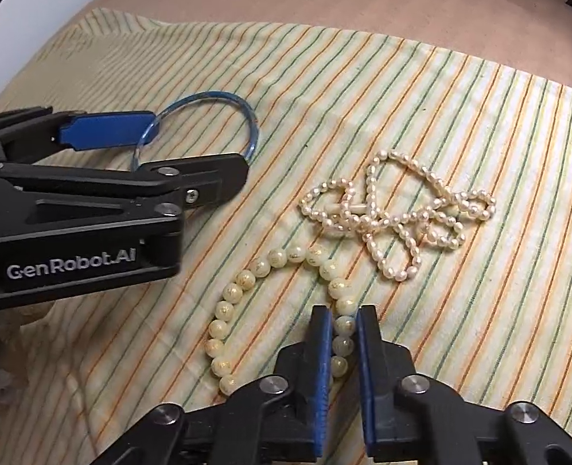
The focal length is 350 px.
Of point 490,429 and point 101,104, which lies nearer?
point 490,429

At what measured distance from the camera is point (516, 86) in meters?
0.144

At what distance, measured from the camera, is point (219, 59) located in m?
0.197

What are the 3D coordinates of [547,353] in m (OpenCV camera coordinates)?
(0.092, 0.045, 0.096)

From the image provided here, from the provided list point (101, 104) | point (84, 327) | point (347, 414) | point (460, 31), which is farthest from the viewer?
point (101, 104)

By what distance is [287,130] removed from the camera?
0.162 meters

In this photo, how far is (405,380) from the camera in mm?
78

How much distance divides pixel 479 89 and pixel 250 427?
0.572 feet

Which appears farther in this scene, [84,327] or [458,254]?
[84,327]

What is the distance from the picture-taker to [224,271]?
0.462 ft

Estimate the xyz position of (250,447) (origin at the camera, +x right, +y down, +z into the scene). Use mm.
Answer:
(-9, 43, 61)

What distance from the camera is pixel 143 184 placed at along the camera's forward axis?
98 millimetres

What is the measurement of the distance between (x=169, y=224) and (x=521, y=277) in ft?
0.397

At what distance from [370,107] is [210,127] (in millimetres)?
82

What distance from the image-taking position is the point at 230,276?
0.456ft

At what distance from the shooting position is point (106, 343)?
0.140m

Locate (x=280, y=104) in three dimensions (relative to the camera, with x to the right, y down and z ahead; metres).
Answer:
(-0.004, -0.064, 0.170)

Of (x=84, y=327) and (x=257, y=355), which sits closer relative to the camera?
(x=257, y=355)

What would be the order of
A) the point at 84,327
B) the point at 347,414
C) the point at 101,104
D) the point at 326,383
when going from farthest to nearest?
1. the point at 101,104
2. the point at 84,327
3. the point at 347,414
4. the point at 326,383

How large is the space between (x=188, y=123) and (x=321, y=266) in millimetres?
110

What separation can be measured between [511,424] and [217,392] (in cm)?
10.0

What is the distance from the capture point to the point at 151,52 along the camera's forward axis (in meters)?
0.222
